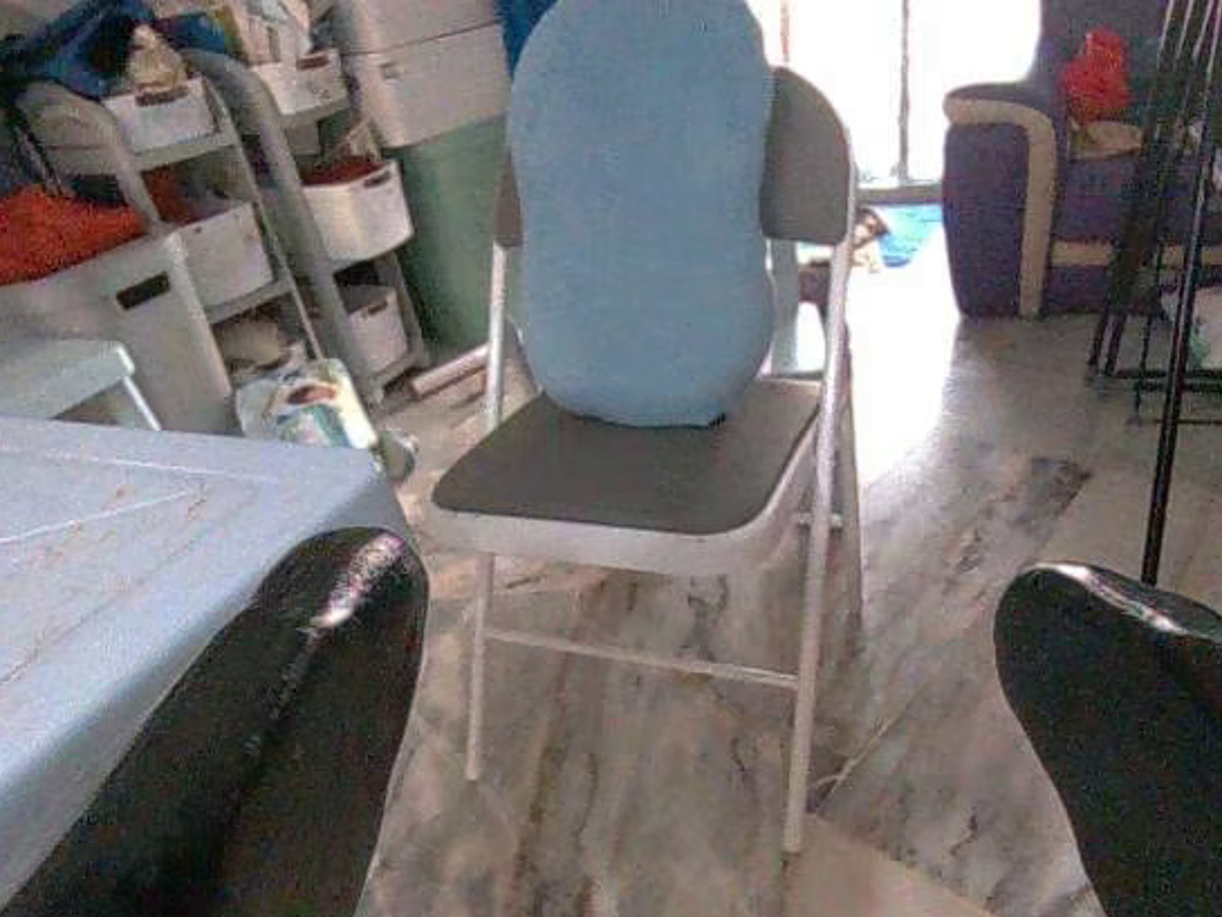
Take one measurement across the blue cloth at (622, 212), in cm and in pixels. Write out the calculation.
Real size ≈ 24.9 cm
Edge pixels: (525, 212), (758, 212)
Apparent size = 758 - 525 = 233 px
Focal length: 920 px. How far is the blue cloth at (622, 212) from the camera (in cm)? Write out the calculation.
Distance from the camera = focal length · real size / apparent size = 920 · 24.9 / 233 = 98.3 cm
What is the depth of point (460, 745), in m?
1.189
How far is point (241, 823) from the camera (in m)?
0.062
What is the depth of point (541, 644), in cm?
107.3
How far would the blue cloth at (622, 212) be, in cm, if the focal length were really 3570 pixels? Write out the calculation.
Distance from the camera = focal length · real size / apparent size = 3570 · 24.9 / 233 = 381.5 cm
